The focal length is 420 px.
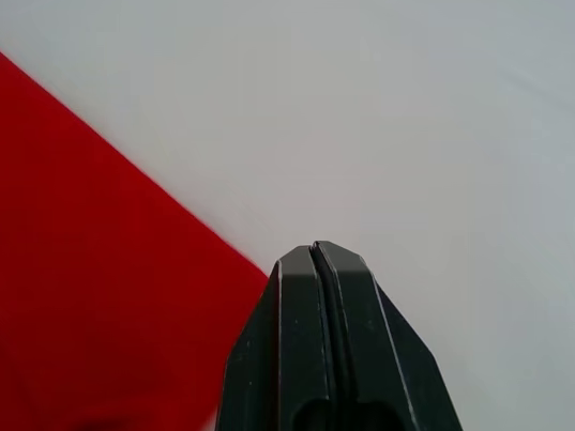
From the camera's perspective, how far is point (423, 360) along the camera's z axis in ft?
0.198

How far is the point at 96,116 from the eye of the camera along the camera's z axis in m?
0.167

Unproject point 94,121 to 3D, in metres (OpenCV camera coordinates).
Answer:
(-0.077, -0.038, 0.168)

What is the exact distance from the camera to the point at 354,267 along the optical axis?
0.074 meters

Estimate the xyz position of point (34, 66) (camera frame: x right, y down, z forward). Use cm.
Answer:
(-11.2, -6.6, 18.4)

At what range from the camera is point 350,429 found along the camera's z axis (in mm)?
57

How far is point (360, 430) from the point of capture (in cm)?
5.7

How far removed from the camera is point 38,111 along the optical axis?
0.173 metres

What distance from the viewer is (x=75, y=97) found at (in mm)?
174

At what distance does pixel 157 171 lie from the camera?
0.491ft

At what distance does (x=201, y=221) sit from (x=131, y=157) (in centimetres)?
4.0

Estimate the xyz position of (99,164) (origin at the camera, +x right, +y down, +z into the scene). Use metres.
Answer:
(-0.072, -0.020, 0.160)

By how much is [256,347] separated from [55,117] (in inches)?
6.02

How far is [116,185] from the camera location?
0.512 feet

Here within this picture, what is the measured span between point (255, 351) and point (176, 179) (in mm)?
97
